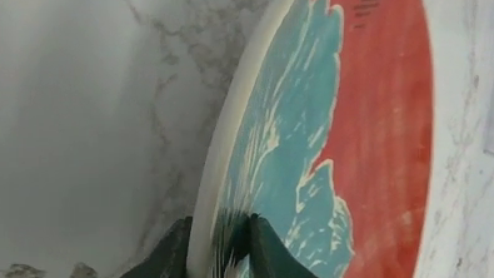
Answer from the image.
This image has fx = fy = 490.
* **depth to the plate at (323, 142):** 20 centimetres
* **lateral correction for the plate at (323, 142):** right
